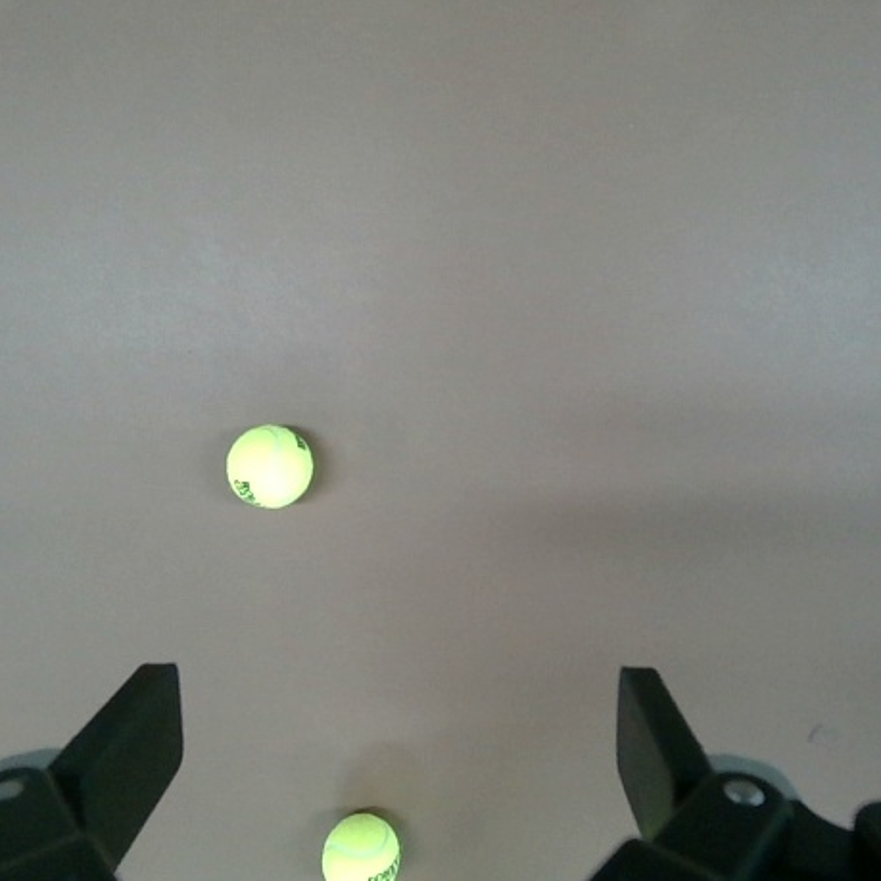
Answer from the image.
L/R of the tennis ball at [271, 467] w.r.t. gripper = Left.
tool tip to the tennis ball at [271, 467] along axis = 16.9 in.
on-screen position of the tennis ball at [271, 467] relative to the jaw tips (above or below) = Above.
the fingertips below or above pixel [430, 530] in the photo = Below.
